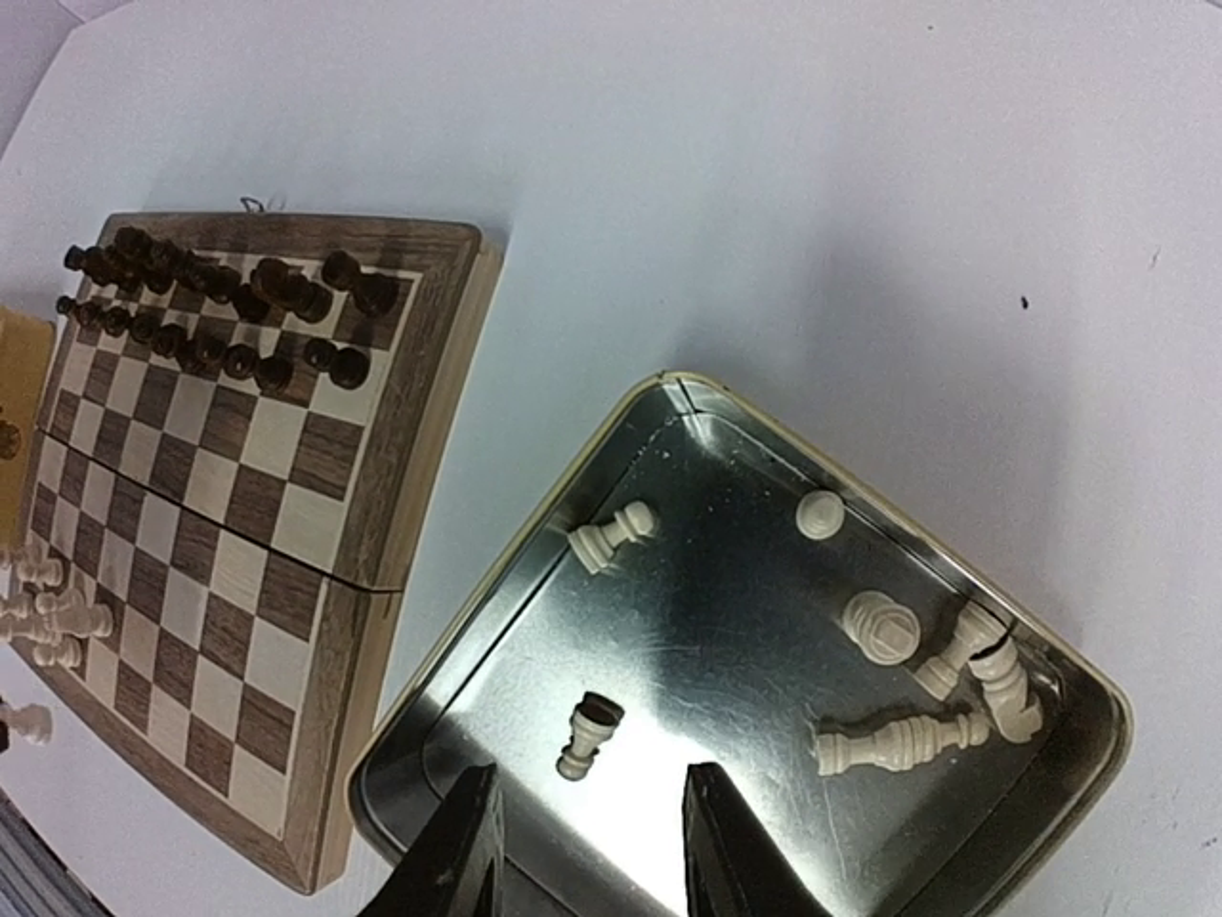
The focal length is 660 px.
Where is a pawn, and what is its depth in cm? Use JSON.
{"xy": [634, 524], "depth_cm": 21.9}
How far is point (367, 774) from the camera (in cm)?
18.8
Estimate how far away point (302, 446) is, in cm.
24.4
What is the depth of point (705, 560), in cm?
22.1
